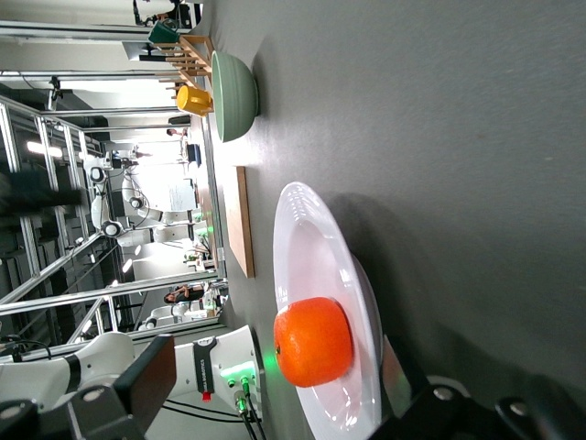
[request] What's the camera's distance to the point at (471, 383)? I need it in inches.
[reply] 6.5 inches
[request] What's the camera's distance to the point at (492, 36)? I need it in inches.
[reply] 5.2 inches
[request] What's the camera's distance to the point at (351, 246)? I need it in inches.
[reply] 10.9 inches
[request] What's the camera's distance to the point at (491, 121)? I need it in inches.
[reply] 5.4 inches
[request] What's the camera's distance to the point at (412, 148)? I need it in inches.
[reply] 7.4 inches
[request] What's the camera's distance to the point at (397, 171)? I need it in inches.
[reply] 8.0 inches
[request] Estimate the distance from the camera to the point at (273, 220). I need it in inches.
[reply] 20.9 inches
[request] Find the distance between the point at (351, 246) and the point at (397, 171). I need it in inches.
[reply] 3.5 inches
